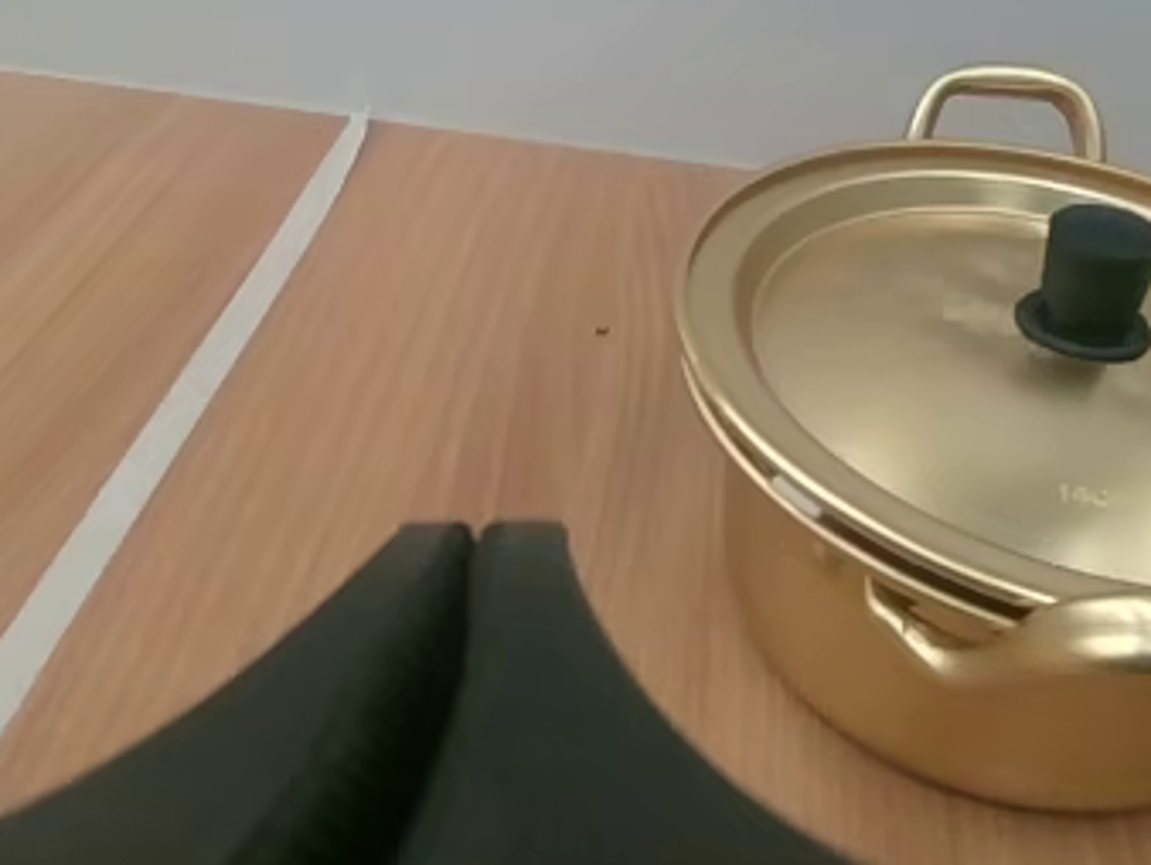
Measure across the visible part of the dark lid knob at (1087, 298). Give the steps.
Real size ~ 3.1 cm
Opposite edges: (1077, 354), (1104, 207)
Size in pixels = sqrt((1104 - 1077)**2 + (354 - 207)**2) = 149 px
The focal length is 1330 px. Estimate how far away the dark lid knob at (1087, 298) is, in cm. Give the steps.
Depth = focal length * real size / size in pixels = 1330 * 3.1 / 149 = 27.7 cm
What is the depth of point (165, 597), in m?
0.294
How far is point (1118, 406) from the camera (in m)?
0.260
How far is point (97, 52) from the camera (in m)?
0.498
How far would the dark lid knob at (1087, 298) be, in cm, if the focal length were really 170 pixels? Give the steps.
Depth = focal length * real size / size in pixels = 170 * 3.1 / 149 = 3.5 cm
